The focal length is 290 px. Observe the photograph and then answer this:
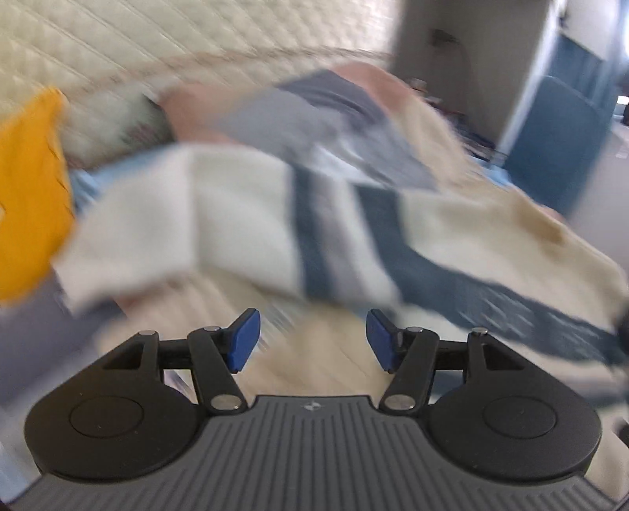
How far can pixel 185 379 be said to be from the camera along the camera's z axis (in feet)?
0.681

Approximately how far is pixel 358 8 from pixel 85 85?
0.691m

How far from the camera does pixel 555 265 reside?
15.34 inches

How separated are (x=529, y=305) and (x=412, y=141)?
1.185ft

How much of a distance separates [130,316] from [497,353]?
25.5 centimetres

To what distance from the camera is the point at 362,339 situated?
277 mm

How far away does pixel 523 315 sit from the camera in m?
0.321

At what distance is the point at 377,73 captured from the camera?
1.838 feet

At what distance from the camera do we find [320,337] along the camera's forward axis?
272 mm

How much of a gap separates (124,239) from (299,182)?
18.8 cm

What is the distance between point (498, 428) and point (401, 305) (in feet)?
0.823

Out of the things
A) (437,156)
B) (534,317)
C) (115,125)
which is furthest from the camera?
(437,156)

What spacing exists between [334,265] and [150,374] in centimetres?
23.2

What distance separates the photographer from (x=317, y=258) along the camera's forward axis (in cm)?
28.7

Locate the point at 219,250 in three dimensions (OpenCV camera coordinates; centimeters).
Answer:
(-8.7, 0.3, 26.3)

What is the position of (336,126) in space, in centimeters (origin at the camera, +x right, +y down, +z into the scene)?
(3.2, -17.5, 40.2)

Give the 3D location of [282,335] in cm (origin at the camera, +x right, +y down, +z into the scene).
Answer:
(-3.0, 8.3, 27.0)

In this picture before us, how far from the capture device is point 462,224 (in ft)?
1.303

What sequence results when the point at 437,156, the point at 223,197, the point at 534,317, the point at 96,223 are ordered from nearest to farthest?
1. the point at 96,223
2. the point at 223,197
3. the point at 534,317
4. the point at 437,156

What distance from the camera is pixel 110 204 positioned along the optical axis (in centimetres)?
22.2

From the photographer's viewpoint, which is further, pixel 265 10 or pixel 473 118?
pixel 473 118

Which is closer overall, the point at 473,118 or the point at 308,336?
the point at 308,336

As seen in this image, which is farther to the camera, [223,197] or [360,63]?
[360,63]
